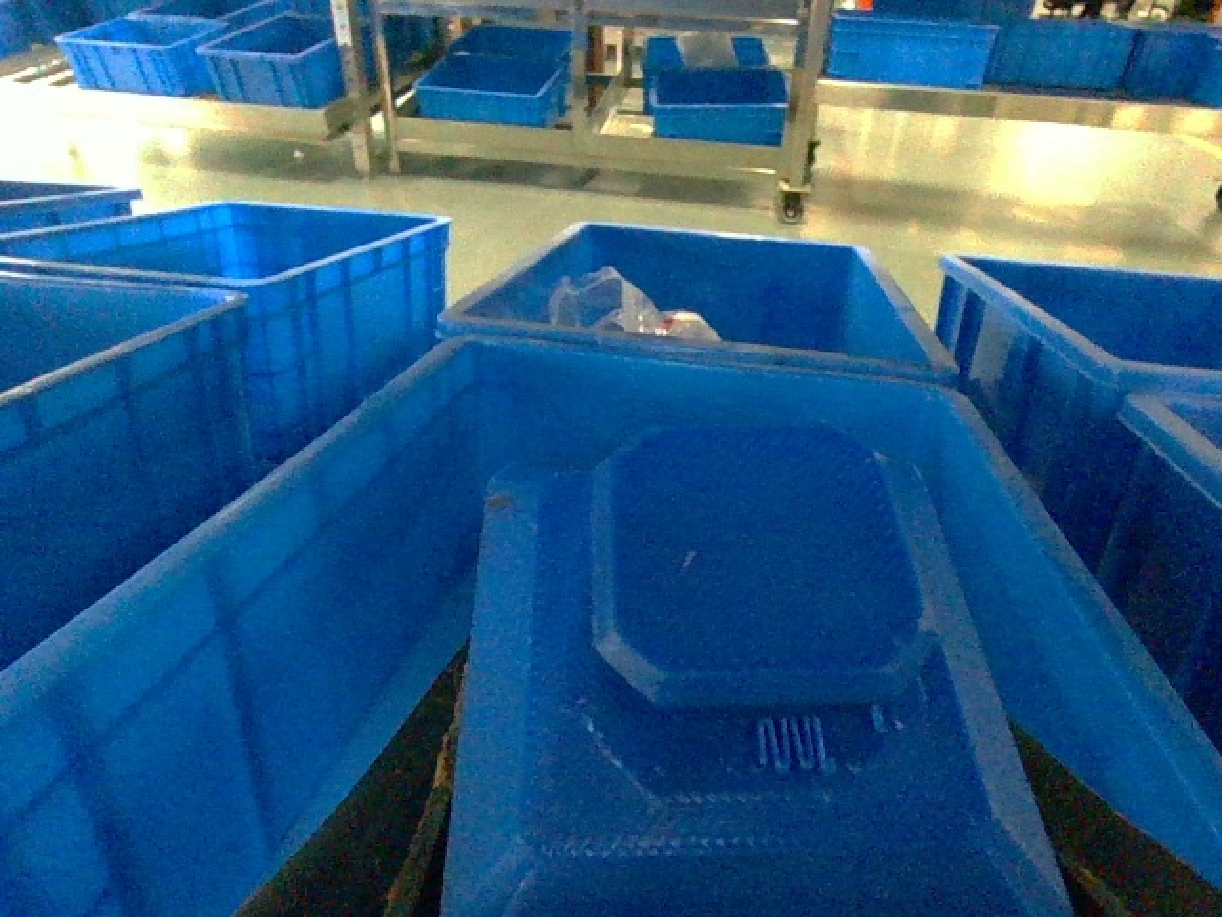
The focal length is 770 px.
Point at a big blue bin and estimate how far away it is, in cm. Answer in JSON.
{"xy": [728, 660], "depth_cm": 6.3}
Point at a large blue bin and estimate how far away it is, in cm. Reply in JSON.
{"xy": [1051, 342], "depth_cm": 55.6}
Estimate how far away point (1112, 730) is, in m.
0.231
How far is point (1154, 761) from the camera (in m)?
0.209
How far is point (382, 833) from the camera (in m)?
0.061
